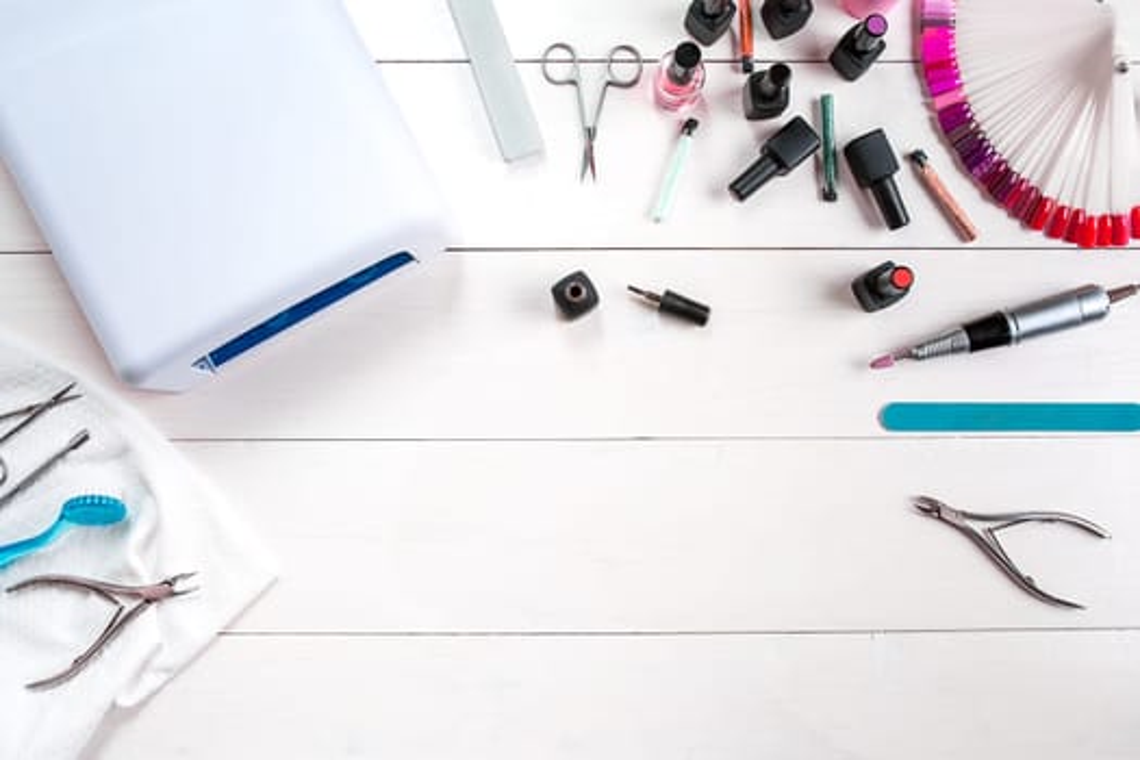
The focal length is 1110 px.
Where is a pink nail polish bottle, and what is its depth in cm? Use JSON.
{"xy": [680, 79], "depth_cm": 65.0}
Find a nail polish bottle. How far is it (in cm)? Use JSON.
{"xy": [878, 174], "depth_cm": 66.6}
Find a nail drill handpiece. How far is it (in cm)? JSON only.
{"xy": [1017, 324], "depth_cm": 66.9}
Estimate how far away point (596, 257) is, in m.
0.679
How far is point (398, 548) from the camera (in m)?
0.671
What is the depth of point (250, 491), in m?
0.668
